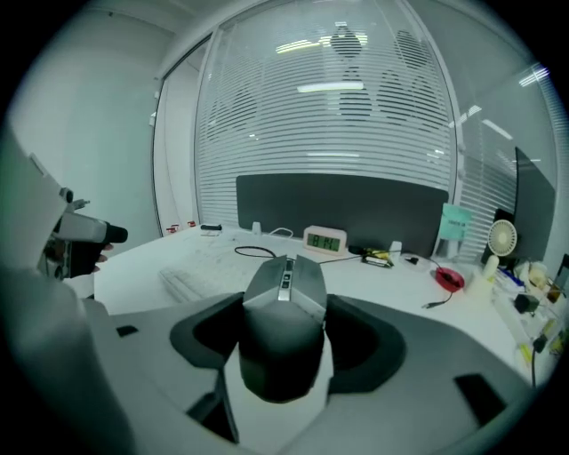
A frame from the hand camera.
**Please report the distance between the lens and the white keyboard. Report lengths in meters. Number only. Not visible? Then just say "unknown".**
0.25

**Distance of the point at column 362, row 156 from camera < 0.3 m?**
no

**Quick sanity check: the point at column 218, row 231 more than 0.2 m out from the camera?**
yes

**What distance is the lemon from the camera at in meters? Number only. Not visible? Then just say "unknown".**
unknown

